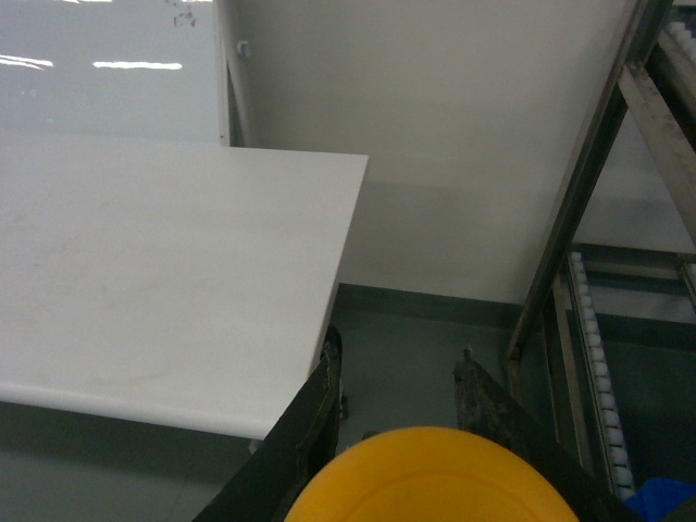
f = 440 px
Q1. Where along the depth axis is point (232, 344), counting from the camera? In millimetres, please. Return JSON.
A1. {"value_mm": 410}

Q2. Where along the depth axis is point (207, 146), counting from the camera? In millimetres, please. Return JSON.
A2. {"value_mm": 722}

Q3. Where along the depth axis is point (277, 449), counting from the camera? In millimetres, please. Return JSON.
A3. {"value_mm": 69}

